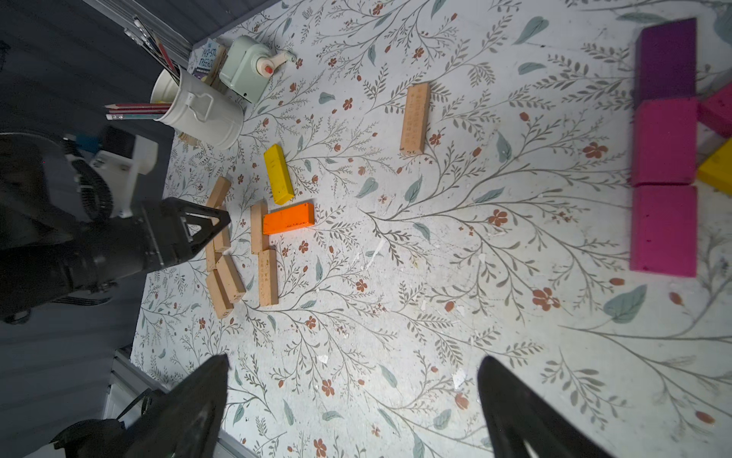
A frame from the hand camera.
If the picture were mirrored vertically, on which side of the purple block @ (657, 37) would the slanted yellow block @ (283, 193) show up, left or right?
left
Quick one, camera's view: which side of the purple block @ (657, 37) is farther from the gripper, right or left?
right
